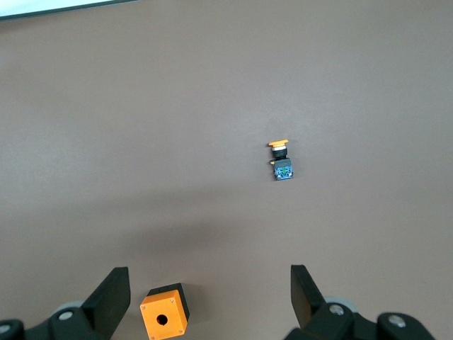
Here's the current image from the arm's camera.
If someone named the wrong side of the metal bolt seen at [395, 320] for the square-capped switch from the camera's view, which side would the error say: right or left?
Right
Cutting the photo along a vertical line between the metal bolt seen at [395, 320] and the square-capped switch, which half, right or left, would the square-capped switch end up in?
Left
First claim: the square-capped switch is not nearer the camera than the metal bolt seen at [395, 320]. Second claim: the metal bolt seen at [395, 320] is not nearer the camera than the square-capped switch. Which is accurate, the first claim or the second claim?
The first claim
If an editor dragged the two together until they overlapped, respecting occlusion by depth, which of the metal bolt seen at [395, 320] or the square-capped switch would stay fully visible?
The metal bolt
